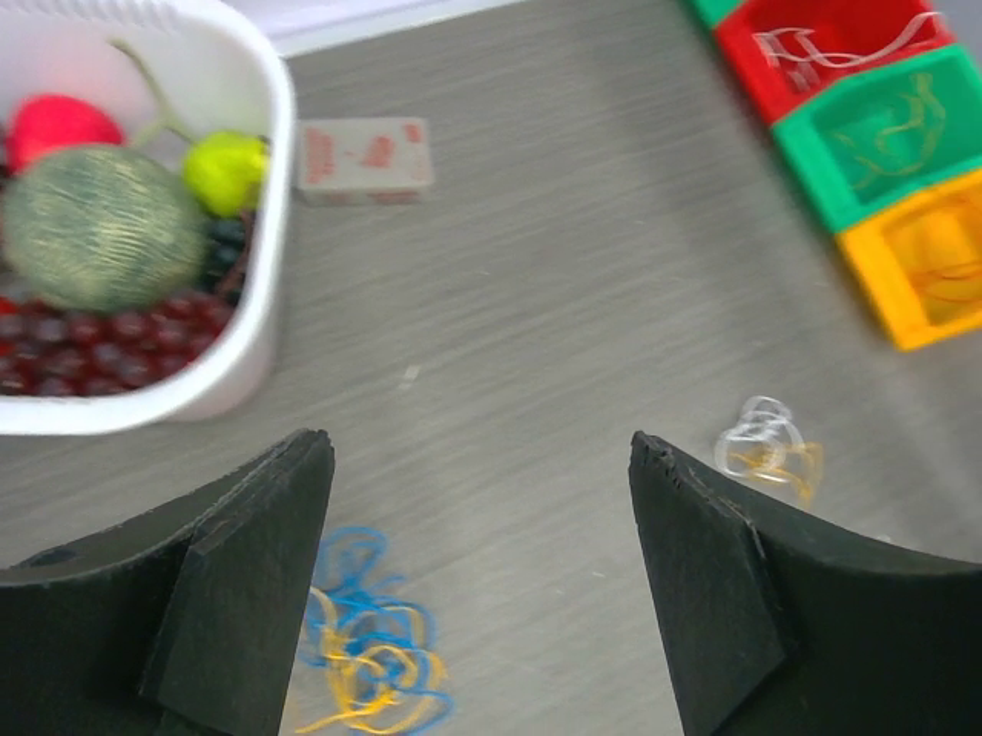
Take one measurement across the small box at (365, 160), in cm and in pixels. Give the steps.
Actual span ≈ 7.4 cm
Opposite edges: (365, 118), (365, 203)
Apparent span = 203 - 118 = 85 px
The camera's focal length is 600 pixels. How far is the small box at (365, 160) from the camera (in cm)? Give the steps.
Distance = focal length · actual span / apparent span = 600 · 7.4 / 85 = 52.2 cm
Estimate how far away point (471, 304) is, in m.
0.509
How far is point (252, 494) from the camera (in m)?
0.101
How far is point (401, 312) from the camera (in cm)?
49.9
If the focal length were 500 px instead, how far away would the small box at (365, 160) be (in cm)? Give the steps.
Distance = focal length · actual span / apparent span = 500 · 7.4 / 85 = 43.5 cm
